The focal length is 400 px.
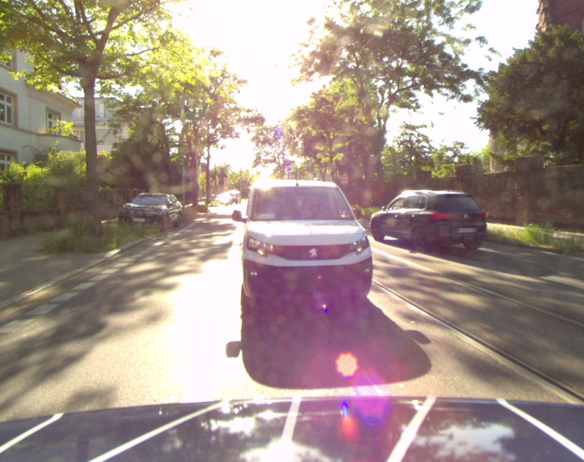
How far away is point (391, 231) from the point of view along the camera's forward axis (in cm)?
1195

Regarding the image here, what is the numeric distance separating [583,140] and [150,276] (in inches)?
789

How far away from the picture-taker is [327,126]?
1259 inches

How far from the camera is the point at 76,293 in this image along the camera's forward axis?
23.7 ft

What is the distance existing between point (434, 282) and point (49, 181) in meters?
16.1

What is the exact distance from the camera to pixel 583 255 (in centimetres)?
958

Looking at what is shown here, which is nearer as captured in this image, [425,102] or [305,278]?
[305,278]

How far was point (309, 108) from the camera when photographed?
103 feet

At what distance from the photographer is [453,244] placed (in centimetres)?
945

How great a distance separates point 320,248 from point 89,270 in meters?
6.31

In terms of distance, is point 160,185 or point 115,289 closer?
point 115,289

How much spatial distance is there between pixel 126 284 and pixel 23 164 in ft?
50.7

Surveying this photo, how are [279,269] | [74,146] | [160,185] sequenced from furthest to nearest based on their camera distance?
[160,185], [74,146], [279,269]

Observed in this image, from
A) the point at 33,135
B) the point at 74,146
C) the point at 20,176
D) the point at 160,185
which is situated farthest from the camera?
the point at 160,185

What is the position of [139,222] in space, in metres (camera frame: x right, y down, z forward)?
(-6.08, -0.39, 16.04)

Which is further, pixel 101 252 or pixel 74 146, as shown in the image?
pixel 74 146

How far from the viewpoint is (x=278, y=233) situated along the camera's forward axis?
568 centimetres

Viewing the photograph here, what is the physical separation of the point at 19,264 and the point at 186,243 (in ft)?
17.0

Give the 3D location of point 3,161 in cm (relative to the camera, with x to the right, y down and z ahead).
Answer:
(-1539, -377, 2125)

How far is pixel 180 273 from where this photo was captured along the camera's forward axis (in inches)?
347

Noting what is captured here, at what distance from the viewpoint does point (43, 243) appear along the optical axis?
12691 mm

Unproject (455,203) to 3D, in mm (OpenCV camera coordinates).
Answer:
(4031, -698, 9670)

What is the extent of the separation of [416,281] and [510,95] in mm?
16170
